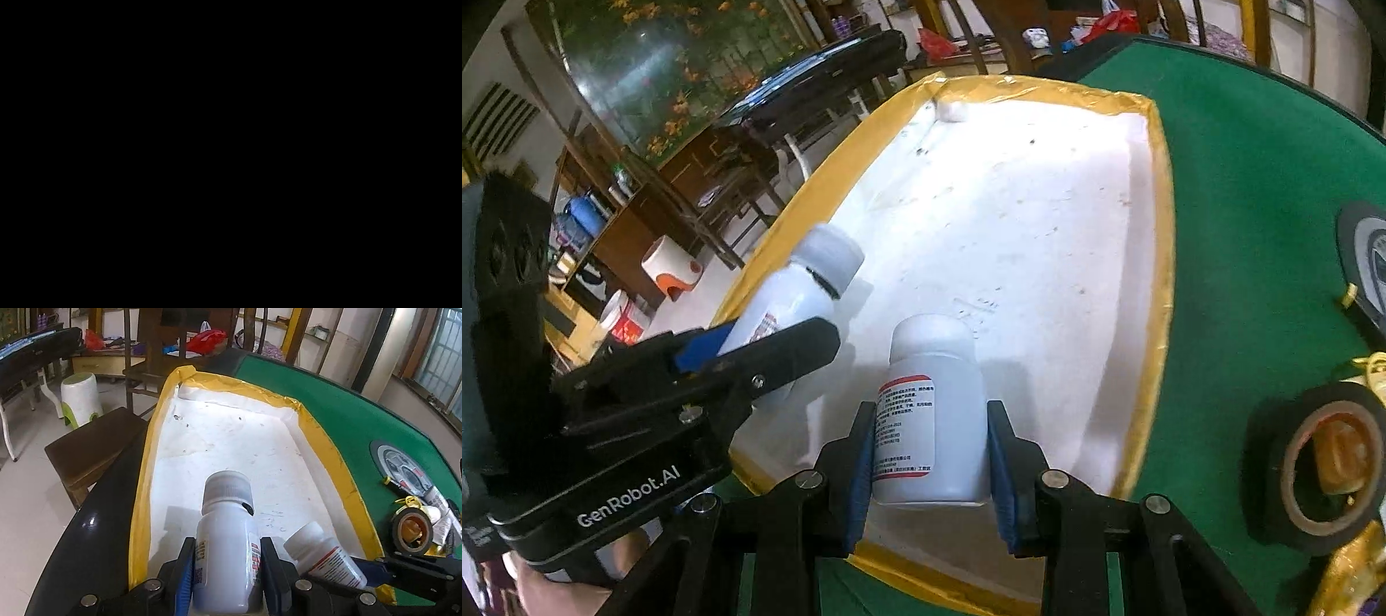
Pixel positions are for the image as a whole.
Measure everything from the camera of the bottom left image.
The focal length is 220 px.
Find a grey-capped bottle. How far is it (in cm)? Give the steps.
Pixel: (225, 538)
Opposite edges: (196, 543), (259, 543)
Apparent size = 259 − 196 = 63 px
Actual size ≈ 3.1 cm
Depth = focal length × actual size ÷ apparent size = 220 × 3.1 ÷ 63 = 10.8 cm
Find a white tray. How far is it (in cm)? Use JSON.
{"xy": [238, 438], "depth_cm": 22.3}
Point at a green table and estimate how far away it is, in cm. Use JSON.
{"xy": [343, 421], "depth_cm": 37.1}
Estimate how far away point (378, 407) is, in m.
0.547
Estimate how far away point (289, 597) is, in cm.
7.3
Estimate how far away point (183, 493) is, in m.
0.161
